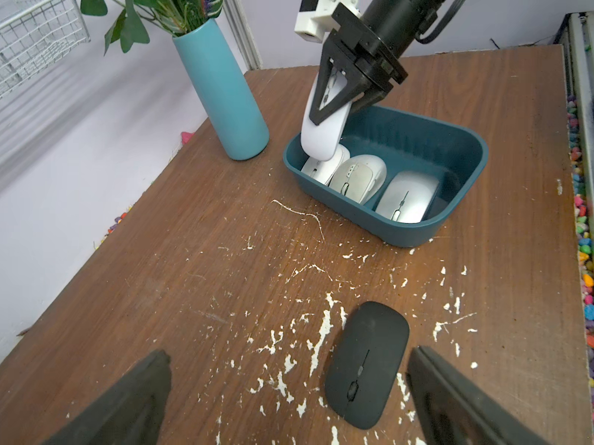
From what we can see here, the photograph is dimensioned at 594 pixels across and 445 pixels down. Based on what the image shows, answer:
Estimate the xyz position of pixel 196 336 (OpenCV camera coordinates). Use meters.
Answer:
(-0.135, 0.143, 0.328)

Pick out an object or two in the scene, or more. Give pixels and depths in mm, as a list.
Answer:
- boxed mice (358, 177): 351 mm
- storage box (406, 234): 282 mm

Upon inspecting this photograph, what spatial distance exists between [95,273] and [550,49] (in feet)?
2.932

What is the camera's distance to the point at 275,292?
1.096 ft

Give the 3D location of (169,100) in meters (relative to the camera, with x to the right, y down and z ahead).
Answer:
(-0.312, -0.279, 0.590)

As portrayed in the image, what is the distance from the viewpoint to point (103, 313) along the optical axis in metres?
0.388

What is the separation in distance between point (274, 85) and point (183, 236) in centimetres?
44.5

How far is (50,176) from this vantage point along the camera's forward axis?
0.426 meters

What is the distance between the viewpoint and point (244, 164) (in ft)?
1.644

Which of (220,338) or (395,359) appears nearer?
(395,359)

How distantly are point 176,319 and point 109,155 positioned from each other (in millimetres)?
374

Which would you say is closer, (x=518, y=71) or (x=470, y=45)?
(x=518, y=71)

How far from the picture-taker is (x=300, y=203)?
0.408 meters

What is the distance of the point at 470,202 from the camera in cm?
33.6

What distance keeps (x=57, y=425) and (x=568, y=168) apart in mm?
717

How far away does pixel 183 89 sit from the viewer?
613mm

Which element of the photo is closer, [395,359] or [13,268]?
[395,359]

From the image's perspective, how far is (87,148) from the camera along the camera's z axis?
1.534ft
